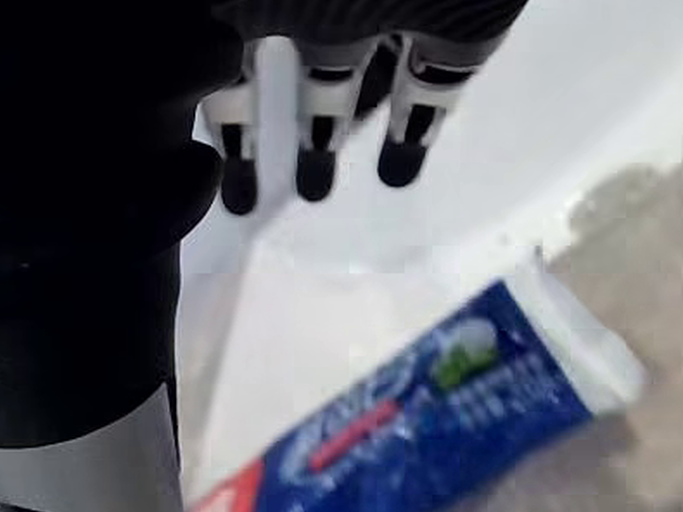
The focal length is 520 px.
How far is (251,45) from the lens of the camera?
0.102 m

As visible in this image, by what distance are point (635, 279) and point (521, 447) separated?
0.147 feet

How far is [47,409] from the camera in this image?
0.058 meters

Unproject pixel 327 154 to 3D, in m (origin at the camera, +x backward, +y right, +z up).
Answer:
(-0.149, -0.004, 0.029)

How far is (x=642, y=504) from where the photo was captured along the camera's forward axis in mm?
111

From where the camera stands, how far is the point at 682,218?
125 mm

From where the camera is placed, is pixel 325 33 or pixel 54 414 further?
pixel 325 33

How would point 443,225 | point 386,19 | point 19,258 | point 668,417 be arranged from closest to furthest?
point 19,258 < point 386,19 < point 668,417 < point 443,225

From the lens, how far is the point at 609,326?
12.9cm

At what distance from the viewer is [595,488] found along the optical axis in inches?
4.42

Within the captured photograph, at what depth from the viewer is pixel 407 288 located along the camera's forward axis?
447 millimetres

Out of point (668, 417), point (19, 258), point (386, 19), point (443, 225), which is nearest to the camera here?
point (19, 258)

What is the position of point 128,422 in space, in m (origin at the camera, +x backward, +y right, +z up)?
(-0.065, -0.028, -0.022)

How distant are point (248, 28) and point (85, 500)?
0.248 ft

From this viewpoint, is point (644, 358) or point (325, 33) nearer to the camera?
point (325, 33)

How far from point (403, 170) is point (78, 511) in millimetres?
123

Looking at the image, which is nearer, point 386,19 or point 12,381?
point 12,381

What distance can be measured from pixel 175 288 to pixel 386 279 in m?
0.409

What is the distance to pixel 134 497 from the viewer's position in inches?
2.77

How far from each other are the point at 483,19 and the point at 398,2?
18 millimetres

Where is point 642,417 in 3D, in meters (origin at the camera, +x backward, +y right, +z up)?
(-0.110, 0.059, -0.032)

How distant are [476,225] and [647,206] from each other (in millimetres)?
319

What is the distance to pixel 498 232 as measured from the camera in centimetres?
43.7
